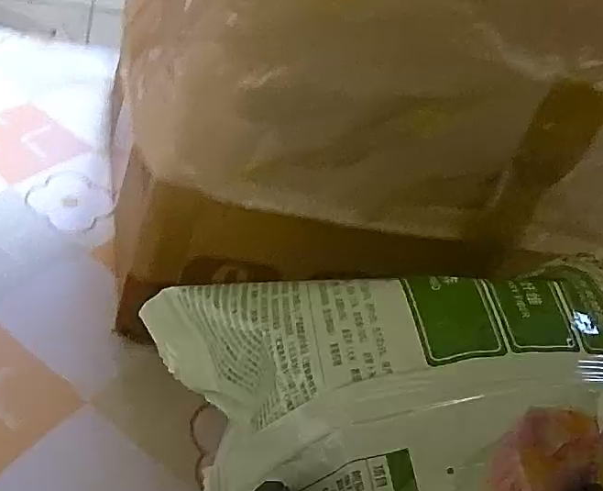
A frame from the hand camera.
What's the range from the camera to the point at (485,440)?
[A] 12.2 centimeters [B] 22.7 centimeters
[A] 12.2 centimeters
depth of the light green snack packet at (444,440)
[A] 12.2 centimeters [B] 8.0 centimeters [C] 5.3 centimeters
[A] 12.2 centimeters
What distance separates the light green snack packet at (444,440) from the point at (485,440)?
0.8 centimeters.
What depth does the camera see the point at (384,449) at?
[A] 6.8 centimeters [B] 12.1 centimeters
[B] 12.1 centimeters
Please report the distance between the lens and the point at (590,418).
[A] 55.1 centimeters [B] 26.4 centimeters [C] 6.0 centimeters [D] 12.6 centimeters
[D] 12.6 centimeters
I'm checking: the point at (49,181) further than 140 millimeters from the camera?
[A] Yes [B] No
[A] Yes
